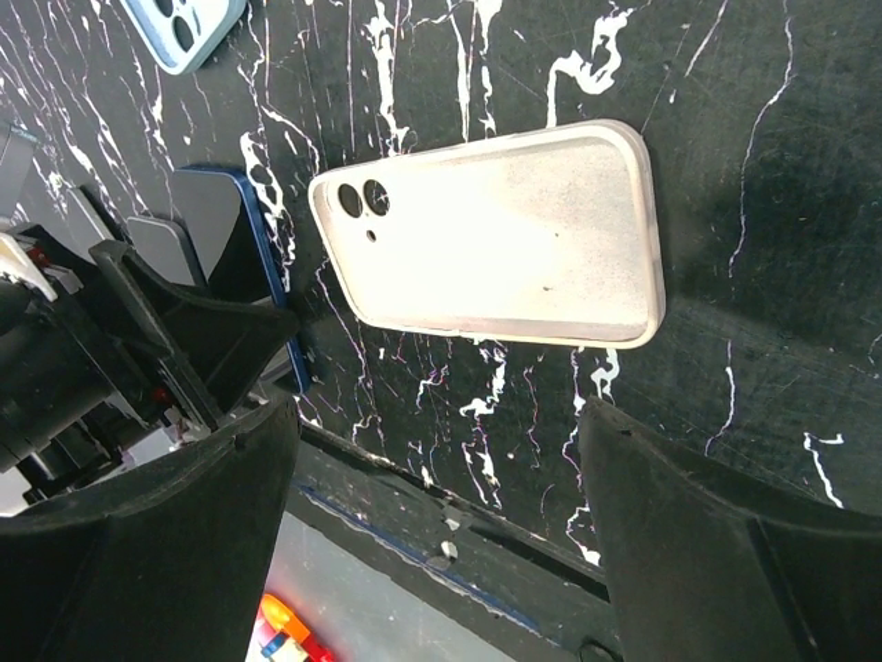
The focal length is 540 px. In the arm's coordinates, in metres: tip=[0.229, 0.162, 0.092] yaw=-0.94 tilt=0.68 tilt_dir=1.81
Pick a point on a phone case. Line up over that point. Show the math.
Phone case: pixel (513, 237)
Spot straight below the gripper: (564, 291)
Gap right in the picture ≈ -0.023 m
Gap up in the picture ≈ 0.014 m
Picture right, in the arm's axes = (cos(yaw), sin(yaw)) = (cos(-0.94), sin(-0.94)) = (0.590, -0.808)
Picture up, in the arm's axes = (-sin(yaw), cos(yaw)) = (0.808, 0.590)
Move = gap right · picture right + gap up · picture up = -0.023 · (0.590, -0.808) + 0.014 · (0.808, 0.590) = (-0.002, 0.027) m
New position = tip + move = (0.229, 0.162) + (-0.002, 0.027) = (0.227, 0.189) m
Distance to move = √((-0.002)² + 0.027²) = 0.027 m
Lined up before the move (within 0.02 m)? 0.027 ≥ 0.02, so no
